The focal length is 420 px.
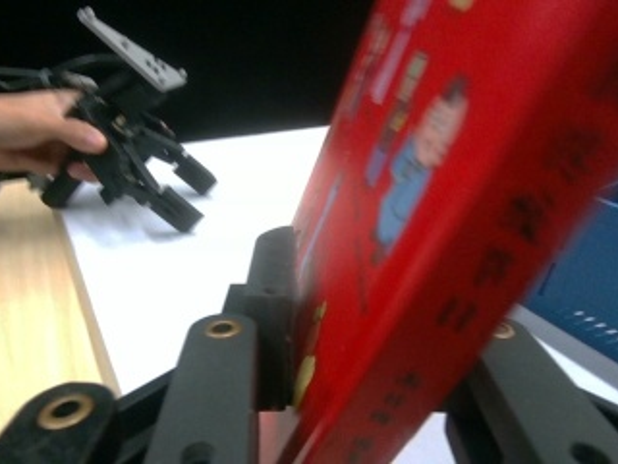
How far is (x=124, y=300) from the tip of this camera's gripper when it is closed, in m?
0.210

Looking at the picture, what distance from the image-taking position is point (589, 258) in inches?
10.00

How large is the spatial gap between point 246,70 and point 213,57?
0.323ft

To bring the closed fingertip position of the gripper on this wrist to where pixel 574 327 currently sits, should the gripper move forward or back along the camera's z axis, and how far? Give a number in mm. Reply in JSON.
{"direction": "forward", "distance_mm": 159}

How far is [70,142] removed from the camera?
0.995 ft

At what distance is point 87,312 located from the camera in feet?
0.898

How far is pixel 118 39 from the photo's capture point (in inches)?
11.89

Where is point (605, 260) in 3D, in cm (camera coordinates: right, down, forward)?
(17.2, 1.6, 24.8)

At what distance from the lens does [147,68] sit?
0.313 meters

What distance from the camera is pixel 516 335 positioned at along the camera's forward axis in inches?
2.80

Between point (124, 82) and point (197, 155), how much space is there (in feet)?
0.691

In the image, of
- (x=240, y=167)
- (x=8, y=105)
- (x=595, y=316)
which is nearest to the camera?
(x=595, y=316)

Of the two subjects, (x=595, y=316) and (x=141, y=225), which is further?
(x=141, y=225)

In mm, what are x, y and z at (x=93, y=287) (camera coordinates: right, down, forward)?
(-149, 38, 284)

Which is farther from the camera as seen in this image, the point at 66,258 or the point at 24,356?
the point at 66,258

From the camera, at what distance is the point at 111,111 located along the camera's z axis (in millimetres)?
325

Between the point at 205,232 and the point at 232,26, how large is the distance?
94.4 cm

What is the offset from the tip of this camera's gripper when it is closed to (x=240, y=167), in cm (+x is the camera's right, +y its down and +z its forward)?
(-8.7, -8.4, 38.9)

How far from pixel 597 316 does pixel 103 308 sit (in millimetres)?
308

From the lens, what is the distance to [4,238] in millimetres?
354

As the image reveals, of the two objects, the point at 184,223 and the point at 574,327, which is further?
the point at 184,223

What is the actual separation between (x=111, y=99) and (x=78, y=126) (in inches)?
1.37

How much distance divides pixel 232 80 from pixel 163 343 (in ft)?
3.479

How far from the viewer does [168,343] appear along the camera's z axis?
0.807 ft

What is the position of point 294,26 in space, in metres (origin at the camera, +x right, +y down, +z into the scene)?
(-0.042, -0.583, 1.187)

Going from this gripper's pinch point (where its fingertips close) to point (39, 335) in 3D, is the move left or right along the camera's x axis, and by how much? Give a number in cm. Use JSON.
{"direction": "left", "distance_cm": 17.8}

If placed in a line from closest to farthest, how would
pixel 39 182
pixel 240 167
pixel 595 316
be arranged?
pixel 595 316, pixel 39 182, pixel 240 167
